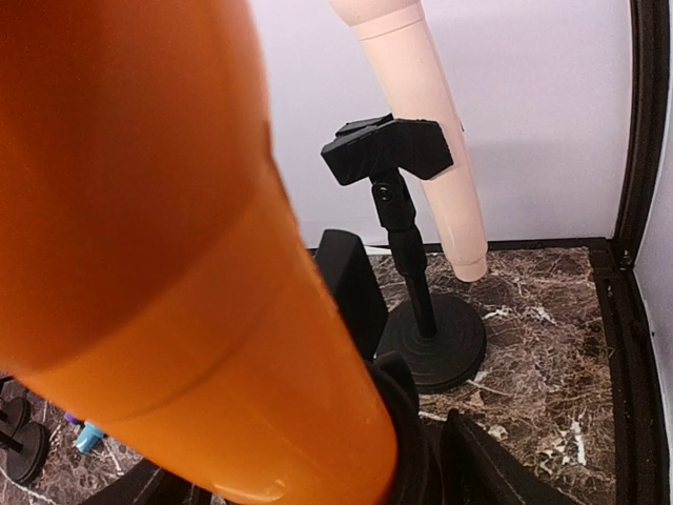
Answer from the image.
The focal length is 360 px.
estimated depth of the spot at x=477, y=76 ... 296 mm
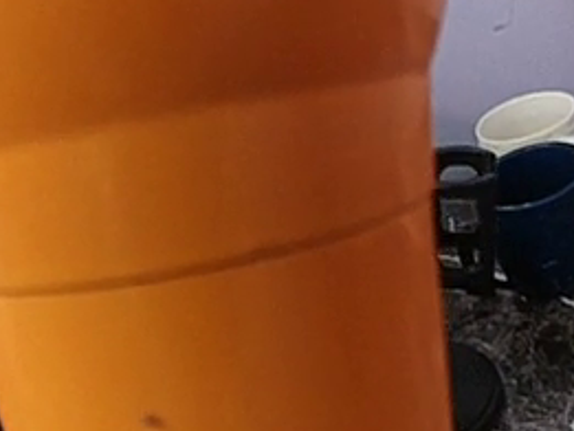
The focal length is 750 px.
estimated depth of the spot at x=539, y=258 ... 500 mm
